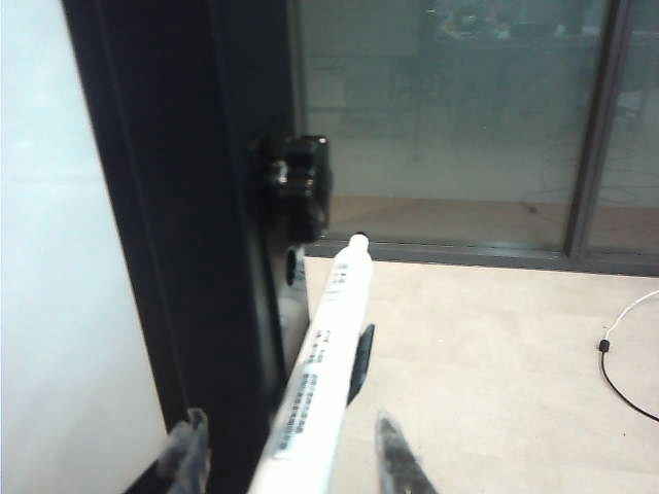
The real-world length of the black knob comes to approximately 2.2 cm.
